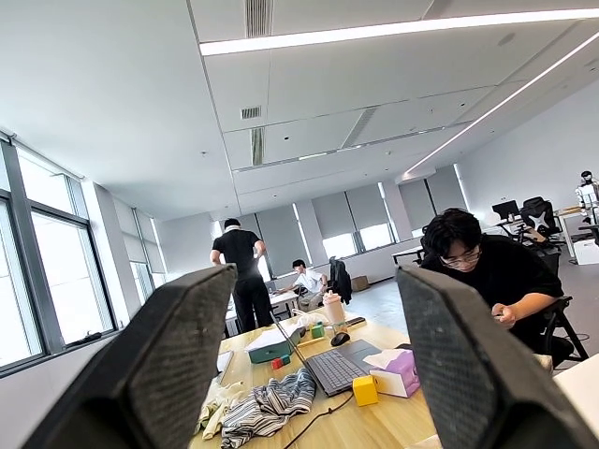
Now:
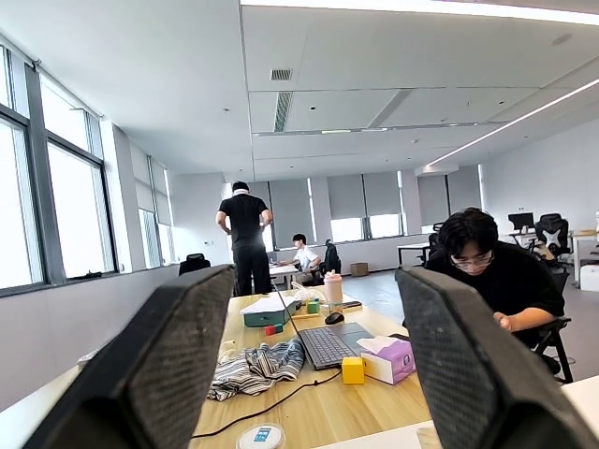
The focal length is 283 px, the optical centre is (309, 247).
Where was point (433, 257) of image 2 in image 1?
[426, 261]
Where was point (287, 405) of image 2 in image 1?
[304, 440]
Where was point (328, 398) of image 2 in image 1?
[344, 425]
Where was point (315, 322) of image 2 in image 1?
[322, 346]
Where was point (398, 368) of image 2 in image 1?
[409, 379]
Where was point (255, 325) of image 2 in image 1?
[261, 361]
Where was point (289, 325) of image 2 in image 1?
[296, 354]
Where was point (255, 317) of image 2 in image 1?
[260, 352]
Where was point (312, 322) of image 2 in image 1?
[318, 347]
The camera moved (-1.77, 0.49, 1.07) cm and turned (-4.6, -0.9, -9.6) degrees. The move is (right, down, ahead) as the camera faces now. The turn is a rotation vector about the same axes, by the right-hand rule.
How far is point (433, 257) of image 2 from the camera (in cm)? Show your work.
Same point in image 1: (426, 261)
Lens distortion: small
Without the rotation = (426, 261) rotated by (4.6, 0.9, 9.6) degrees = (429, 258)
Shift in x = 429 − 433 = -4 px, too small to triangulate
Depth ≈ 132.5 cm
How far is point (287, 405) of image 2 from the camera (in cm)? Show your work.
Same point in image 1: (304, 440)
Lens distortion: small
Without the rotation = (304, 440) rotated by (4.6, 0.9, 9.6) degrees = (280, 405)
Shift in x = 280 − 287 = -7 px, too small to triangulate
Depth ≈ 63.0 cm
